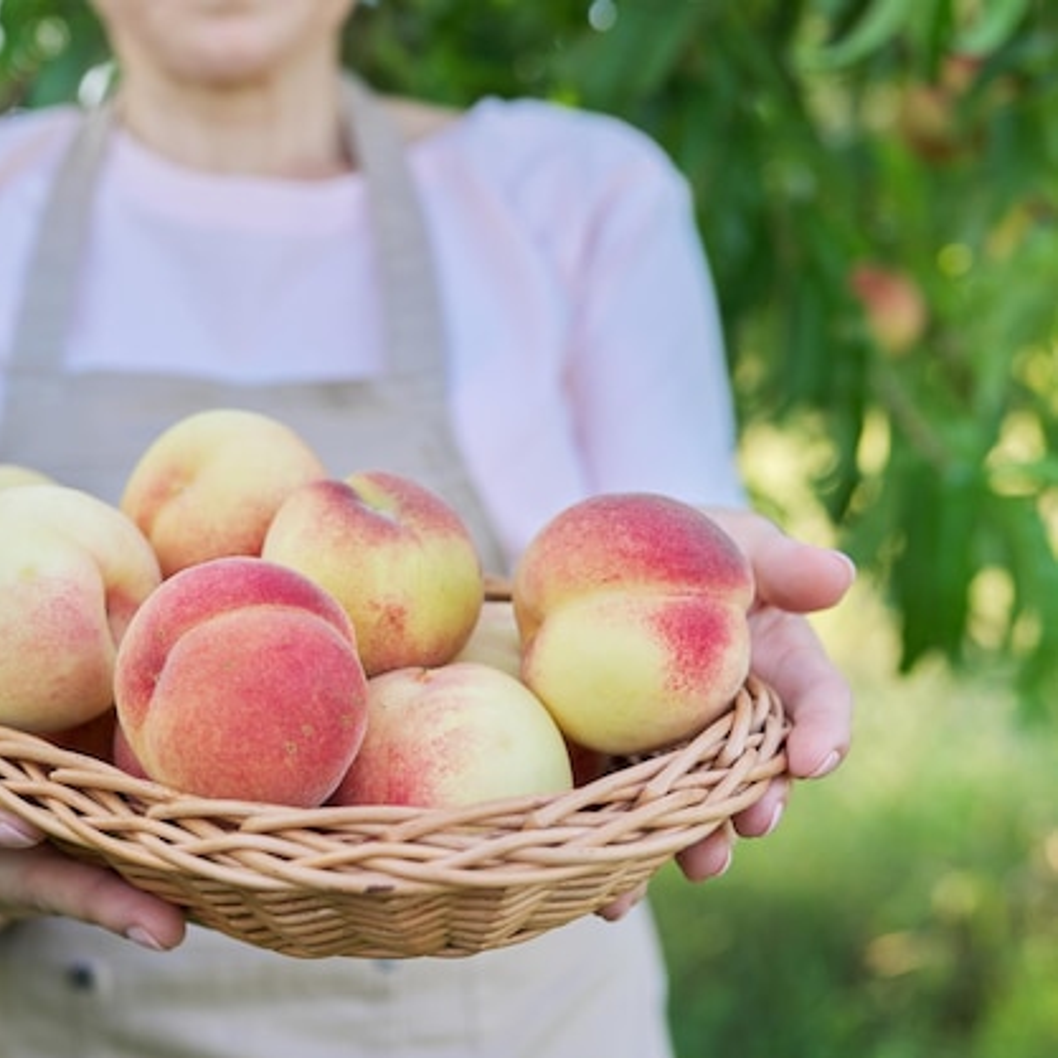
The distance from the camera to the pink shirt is 1.34 meters.
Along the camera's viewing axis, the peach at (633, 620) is 1.02 meters out.
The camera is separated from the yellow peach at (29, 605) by 1.03 meters.
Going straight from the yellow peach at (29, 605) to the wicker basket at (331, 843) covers 0.15 meters.
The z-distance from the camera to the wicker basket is 0.95 meters.
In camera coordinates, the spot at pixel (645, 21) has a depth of 1.49 meters.
